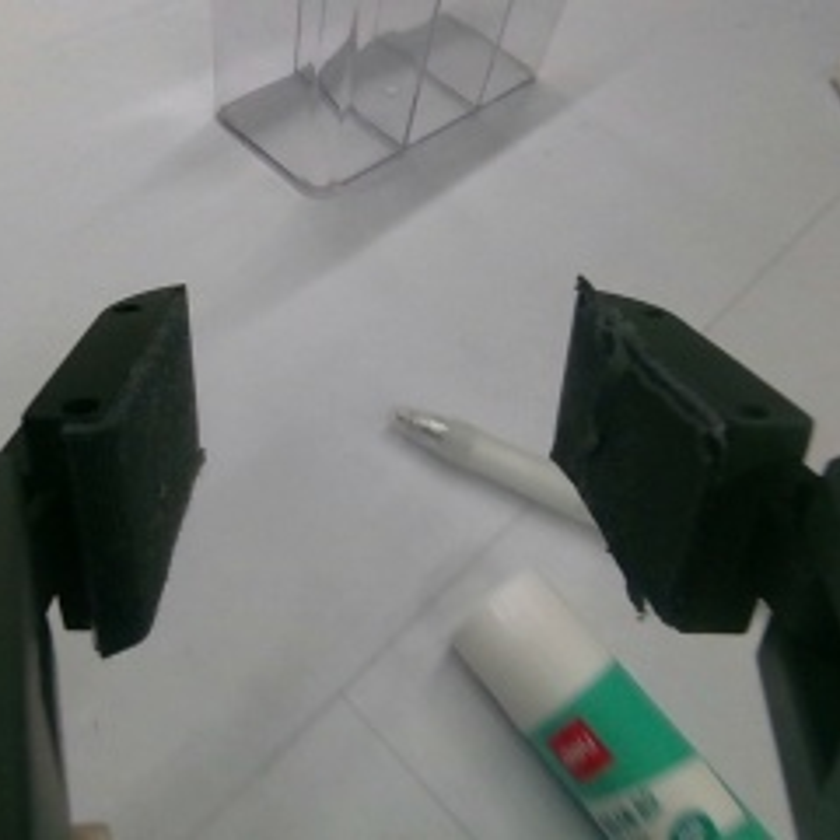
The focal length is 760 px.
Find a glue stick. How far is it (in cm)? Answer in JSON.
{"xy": [610, 736], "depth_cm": 14.5}
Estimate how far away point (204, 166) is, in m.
0.258
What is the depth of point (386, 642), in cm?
17.7
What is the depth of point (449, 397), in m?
0.215
